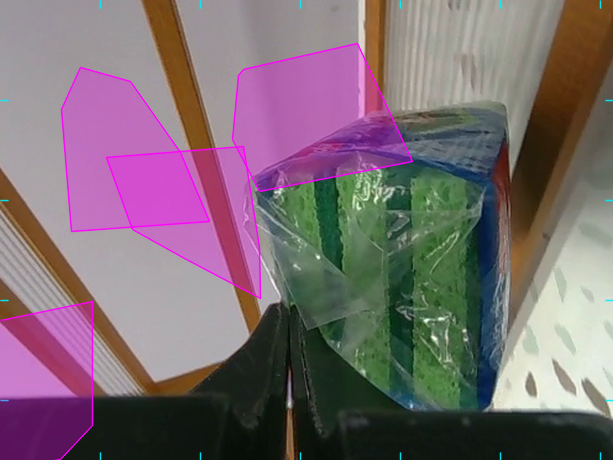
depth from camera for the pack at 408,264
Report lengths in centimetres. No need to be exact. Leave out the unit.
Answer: 12
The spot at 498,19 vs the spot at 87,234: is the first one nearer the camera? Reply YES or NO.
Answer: YES.
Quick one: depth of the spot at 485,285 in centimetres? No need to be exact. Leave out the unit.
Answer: 12
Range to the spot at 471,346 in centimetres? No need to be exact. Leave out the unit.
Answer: 12
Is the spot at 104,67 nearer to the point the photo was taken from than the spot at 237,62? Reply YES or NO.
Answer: YES.
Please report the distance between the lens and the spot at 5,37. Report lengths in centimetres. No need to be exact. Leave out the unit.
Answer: 34
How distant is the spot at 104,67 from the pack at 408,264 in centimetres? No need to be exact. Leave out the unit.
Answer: 34
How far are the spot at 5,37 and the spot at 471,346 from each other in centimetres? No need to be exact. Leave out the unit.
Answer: 37
